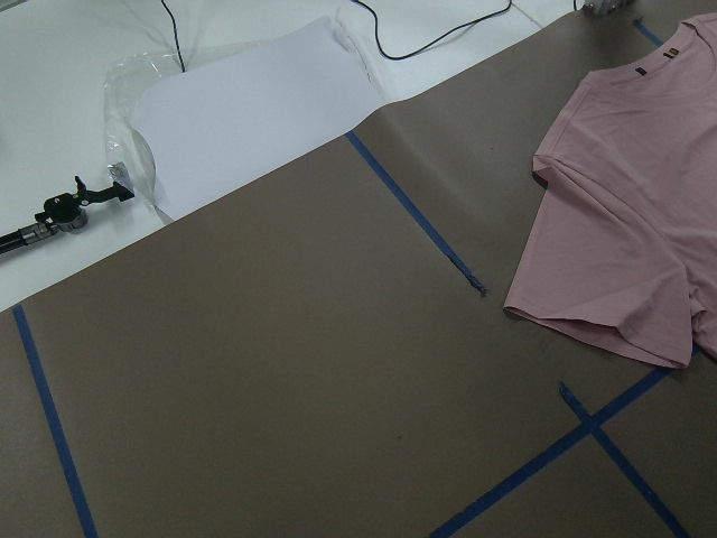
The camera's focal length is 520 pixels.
1. which one is more distant the point at (219, 494) or the point at (255, 252)
the point at (255, 252)
2. Measure how far the point at (690, 235) and the point at (251, 254) are from each other. In centimeters, please.
about 44.8 cm
3. Taking depth into account, what's the distance between the point at (255, 252) and the point at (219, 494)? In centimeters, please.
about 23.5 cm
